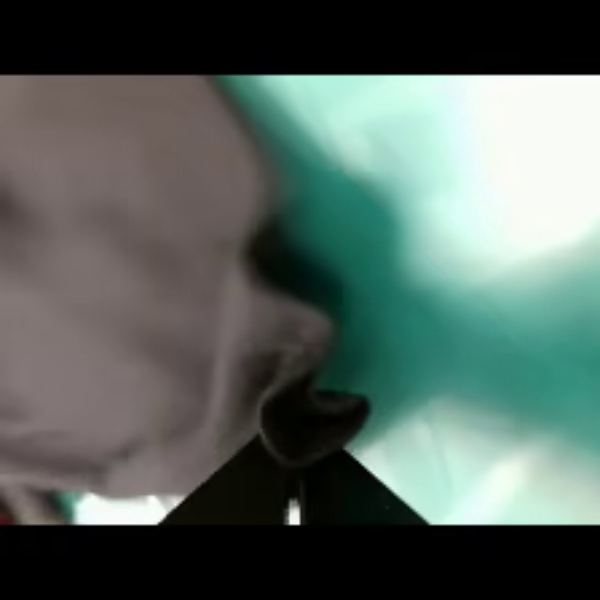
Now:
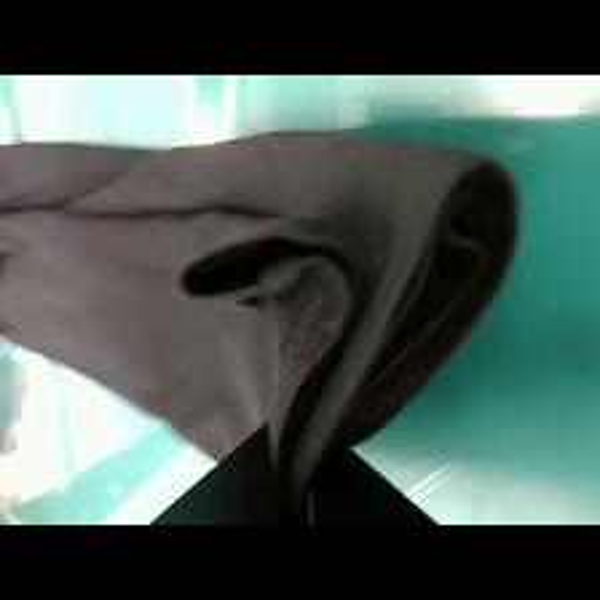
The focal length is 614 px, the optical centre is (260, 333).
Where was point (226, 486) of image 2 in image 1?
on the gripper
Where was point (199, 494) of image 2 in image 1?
on the gripper
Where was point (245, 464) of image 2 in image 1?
on the gripper
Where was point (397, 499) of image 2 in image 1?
on the gripper
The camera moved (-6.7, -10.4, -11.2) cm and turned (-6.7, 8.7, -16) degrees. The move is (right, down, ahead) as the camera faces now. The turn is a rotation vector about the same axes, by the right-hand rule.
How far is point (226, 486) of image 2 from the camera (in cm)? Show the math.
In image 1: it moves with the camera, so can't triangulate
Depth by eye ≈ 12.0 cm
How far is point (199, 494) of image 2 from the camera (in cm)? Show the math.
In image 1: it moves with the camera, so can't triangulate
Depth by eye ≈ 11.9 cm
